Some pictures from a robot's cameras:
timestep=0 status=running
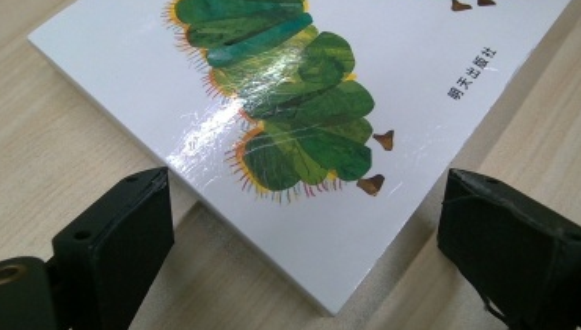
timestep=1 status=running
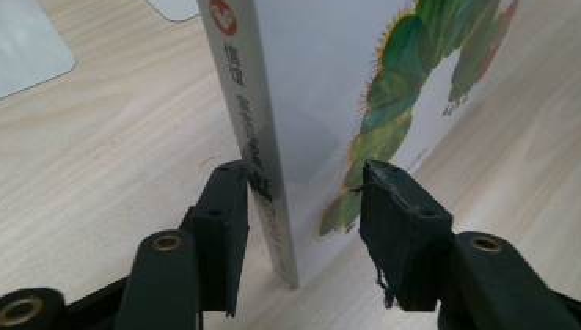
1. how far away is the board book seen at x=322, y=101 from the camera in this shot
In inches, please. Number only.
3.1
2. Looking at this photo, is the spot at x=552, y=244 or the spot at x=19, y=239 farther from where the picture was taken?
spot at x=552, y=244
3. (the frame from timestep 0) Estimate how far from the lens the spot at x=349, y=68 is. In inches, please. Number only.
3.8
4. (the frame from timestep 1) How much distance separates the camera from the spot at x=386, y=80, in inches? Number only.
3.8
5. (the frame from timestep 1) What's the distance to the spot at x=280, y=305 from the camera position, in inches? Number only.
5.7
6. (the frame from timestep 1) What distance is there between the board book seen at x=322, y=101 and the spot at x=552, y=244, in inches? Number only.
6.9
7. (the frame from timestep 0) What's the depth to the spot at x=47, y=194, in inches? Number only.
4.1
